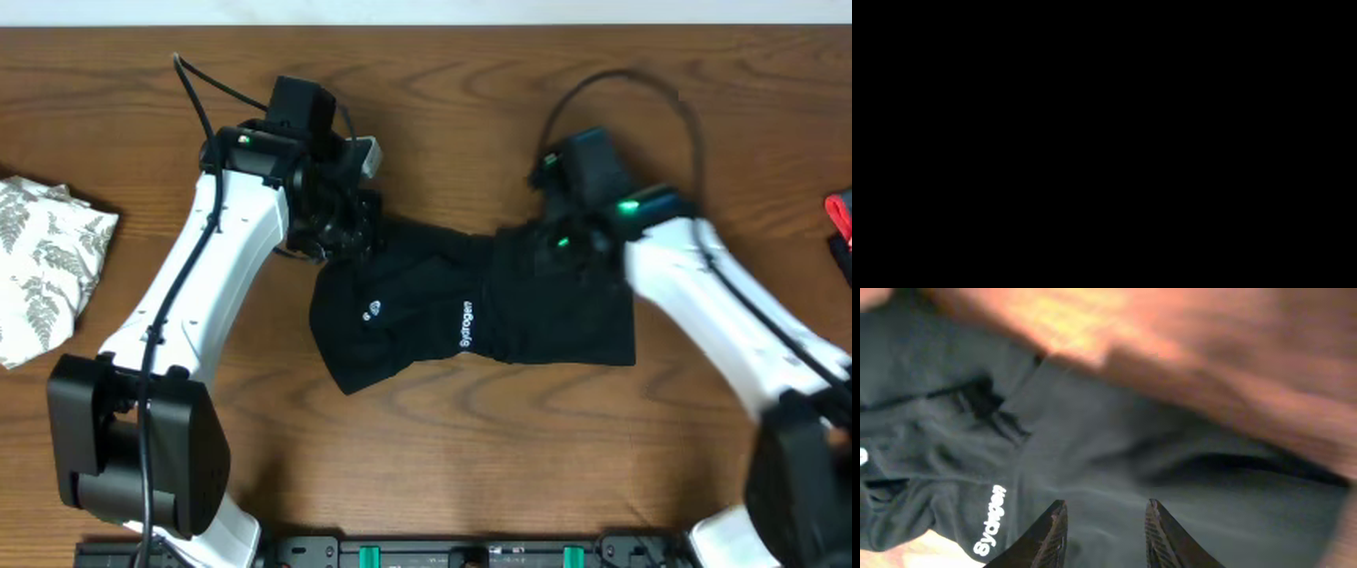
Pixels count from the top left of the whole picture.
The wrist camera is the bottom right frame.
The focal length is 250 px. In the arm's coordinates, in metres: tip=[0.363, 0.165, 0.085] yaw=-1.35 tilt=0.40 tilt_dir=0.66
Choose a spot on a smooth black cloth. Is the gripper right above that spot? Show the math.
Smooth black cloth: at (1170, 459)
Spot straight below the gripper: (1127, 470)
Offset right in the image ≈ 0.028 m
Offset up in the image ≈ 0.008 m
Image right, in the arm's axes = (cos(yaw), sin(yaw)) = (cos(-1.35), sin(-1.35)) = (0.219, -0.976)
Image up, in the arm's axes = (-sin(yaw), cos(yaw)) = (0.976, 0.219)
Move = offset right × image right + offset up × image up = 0.028 × (0.219, -0.976) + 0.008 × (0.976, 0.219) = (0.014, -0.026) m
Target = tip + move = (0.363, 0.165) + (0.014, -0.026) = (0.377, 0.139) m
Length of the move = √(0.014² + (-0.026)²) = 0.030 m
Lined up (within 0.02 m)? 0.030 ≥ 0.02, so no
